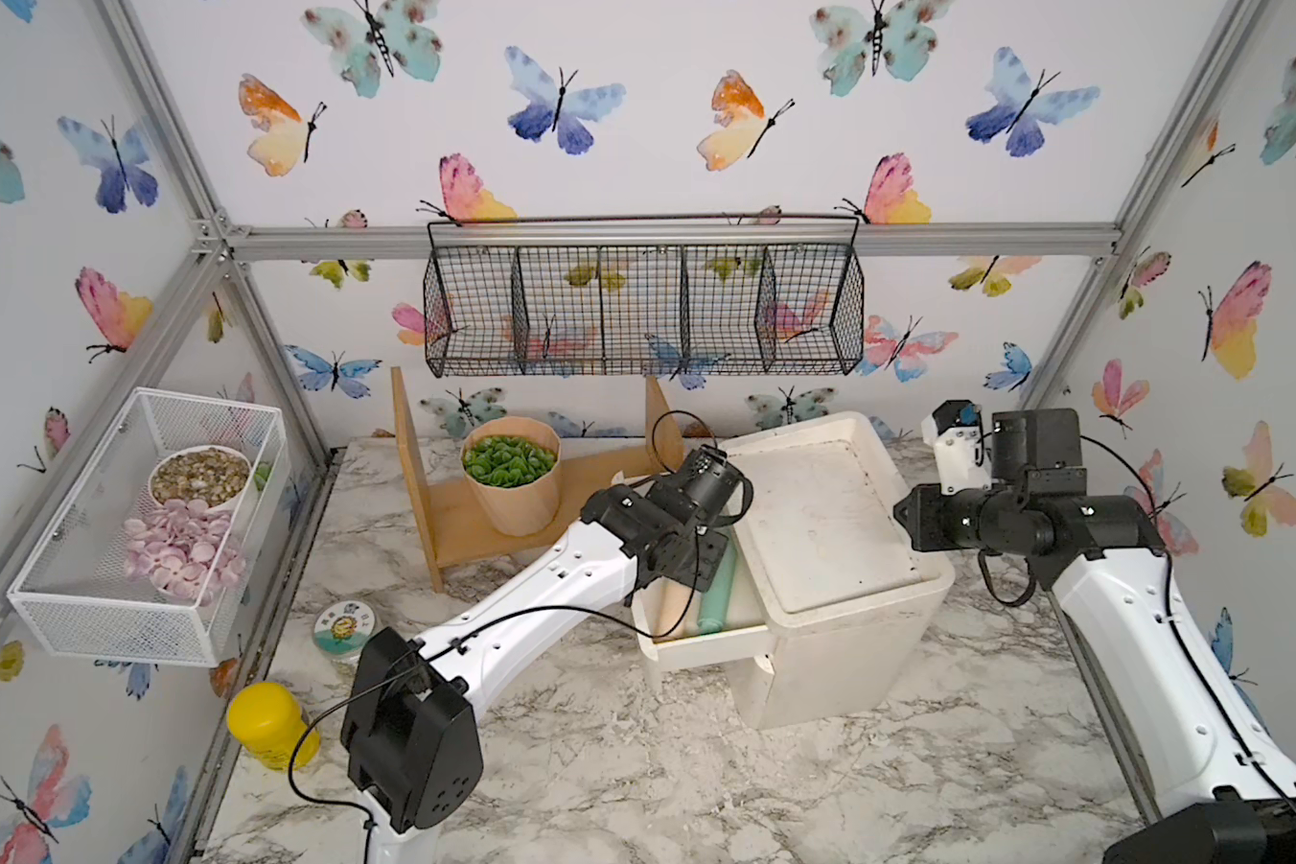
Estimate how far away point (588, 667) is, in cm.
98.1
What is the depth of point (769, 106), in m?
0.863
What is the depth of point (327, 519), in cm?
115.0
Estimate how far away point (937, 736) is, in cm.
91.9
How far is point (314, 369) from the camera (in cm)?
113.4
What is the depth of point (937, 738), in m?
0.917
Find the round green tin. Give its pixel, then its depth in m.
(343, 628), 0.921 m
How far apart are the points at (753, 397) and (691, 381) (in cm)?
11.2
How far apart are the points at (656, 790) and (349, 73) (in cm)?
90.8
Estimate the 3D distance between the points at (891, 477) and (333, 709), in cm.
63.4
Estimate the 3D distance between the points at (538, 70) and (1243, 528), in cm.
93.1
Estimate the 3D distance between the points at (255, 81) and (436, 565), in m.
0.611
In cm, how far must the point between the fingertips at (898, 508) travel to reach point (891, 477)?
4.0
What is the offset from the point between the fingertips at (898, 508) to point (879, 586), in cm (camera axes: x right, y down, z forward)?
-3.9, 8.3, -5.0
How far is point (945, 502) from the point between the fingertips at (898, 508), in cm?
10.9
